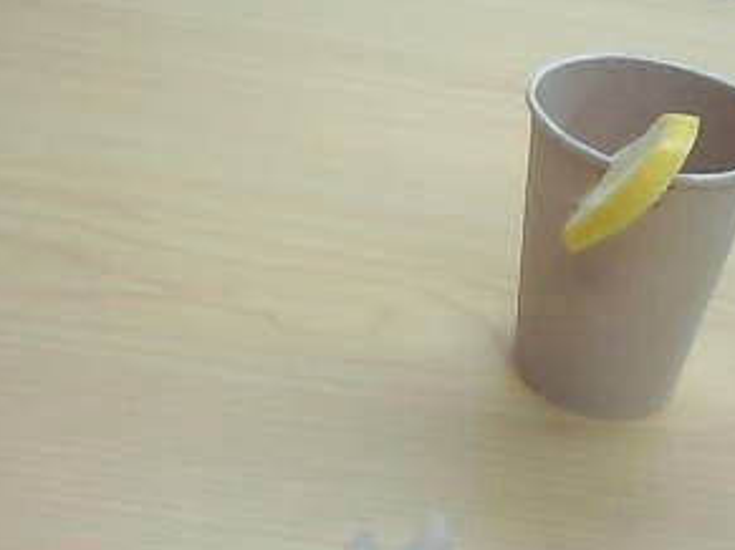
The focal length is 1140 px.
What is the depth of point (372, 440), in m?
0.328
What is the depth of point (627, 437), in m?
0.345
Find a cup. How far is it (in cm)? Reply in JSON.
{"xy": [607, 316], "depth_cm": 32.7}
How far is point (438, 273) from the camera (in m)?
0.406
